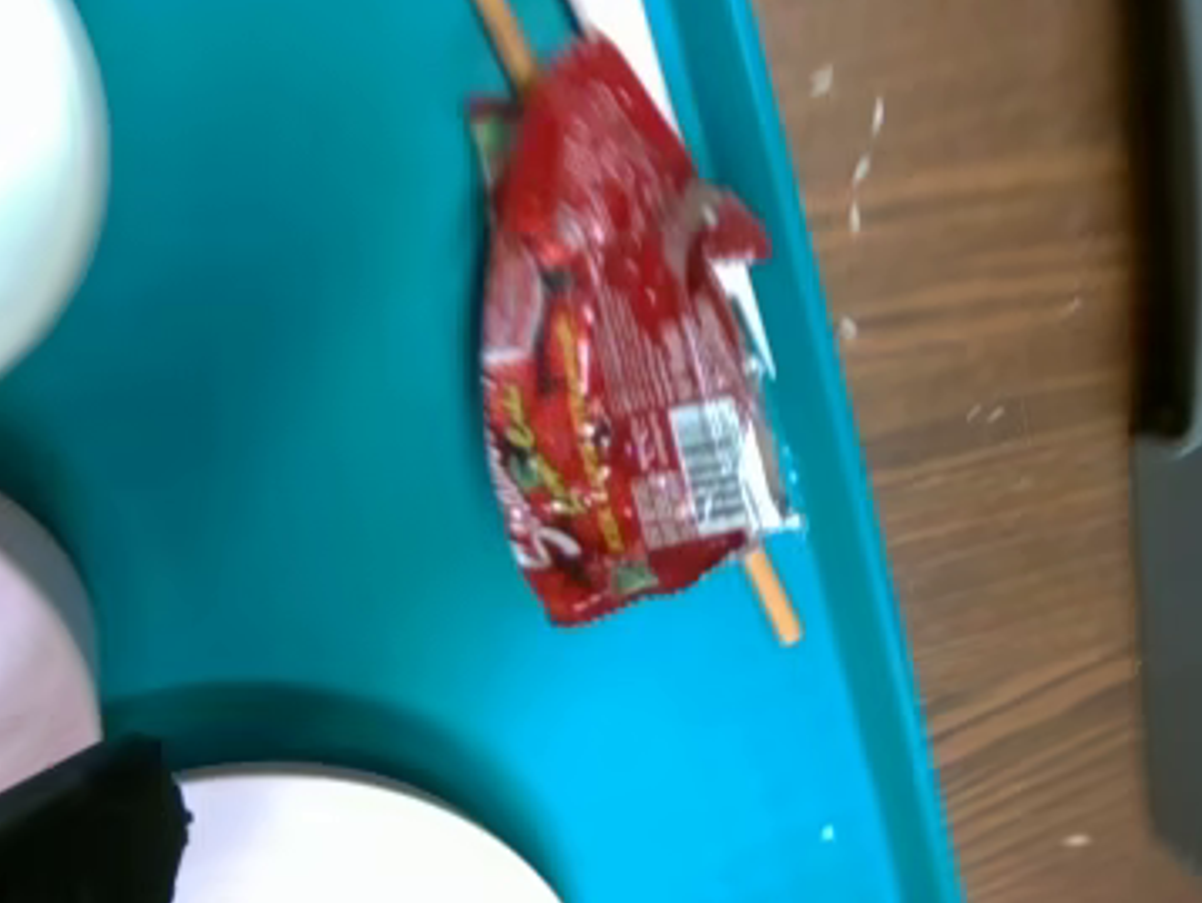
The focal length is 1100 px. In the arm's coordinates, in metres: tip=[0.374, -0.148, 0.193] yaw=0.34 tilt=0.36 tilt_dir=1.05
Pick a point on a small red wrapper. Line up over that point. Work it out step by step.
Small red wrapper: at (619, 394)
Going straight down, the gripper lands at: (500, 400)
Gap right in the image ~ 0.027 m
Gap up in the image ~ 0.001 m
Image right, in the arm's axes = (cos(yaw), sin(yaw)) = (cos(0.34), sin(0.34)) = (0.943, 0.333)
Image up, in the arm's axes = (-sin(yaw), cos(yaw)) = (-0.333, 0.943)
Move = gap right * image right + gap up * image up = 0.027 * (0.943, 0.333) + 0.001 * (-0.333, 0.943) = (0.025, 0.010) m
New position = tip + move = (0.374, -0.148) + (0.025, 0.010) = (0.399, -0.138) m
Distance to move = sqrt(0.025**2 + 0.010**2) = 0.027 m
Lined up already (within 0.02 m)? 0.027 >= 0.02, so no
